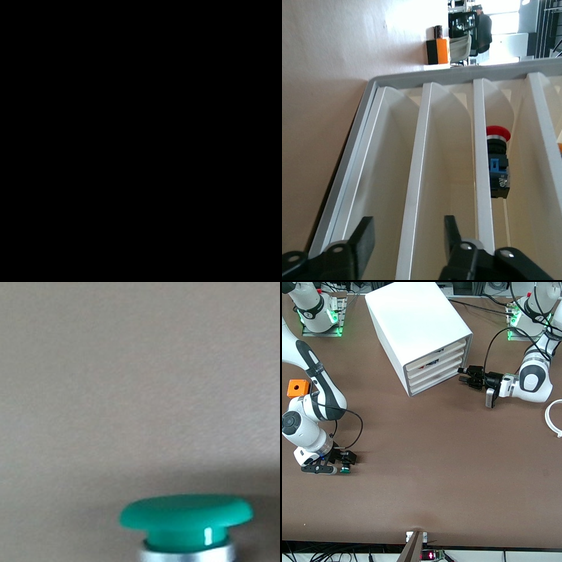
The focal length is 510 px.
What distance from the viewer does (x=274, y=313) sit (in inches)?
6.42

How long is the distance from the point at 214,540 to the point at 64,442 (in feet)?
0.235

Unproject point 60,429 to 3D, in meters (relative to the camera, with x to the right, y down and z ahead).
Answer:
(-0.027, 0.003, 0.189)

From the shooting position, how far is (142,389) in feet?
0.586

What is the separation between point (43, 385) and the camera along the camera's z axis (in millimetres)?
193

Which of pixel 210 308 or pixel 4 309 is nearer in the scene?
pixel 210 308

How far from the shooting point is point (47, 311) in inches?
7.64

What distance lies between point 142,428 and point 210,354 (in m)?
0.034

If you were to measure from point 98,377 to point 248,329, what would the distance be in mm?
55

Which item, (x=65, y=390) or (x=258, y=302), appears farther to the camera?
(x=65, y=390)

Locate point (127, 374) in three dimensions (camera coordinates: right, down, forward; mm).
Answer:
(-4, -16, 181)

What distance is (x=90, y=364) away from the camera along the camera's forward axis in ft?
0.612

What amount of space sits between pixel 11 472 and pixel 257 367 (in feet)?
0.318

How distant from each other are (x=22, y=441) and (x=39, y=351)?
0.033 meters

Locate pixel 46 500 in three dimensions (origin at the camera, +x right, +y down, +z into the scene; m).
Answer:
(-0.032, 0.028, 0.189)

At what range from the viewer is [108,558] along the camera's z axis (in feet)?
0.587

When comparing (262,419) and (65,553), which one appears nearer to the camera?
(262,419)

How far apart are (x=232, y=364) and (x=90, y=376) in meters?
0.051

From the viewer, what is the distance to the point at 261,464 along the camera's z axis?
0.529ft

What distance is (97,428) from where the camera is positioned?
0.603ft

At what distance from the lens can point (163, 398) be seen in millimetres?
175
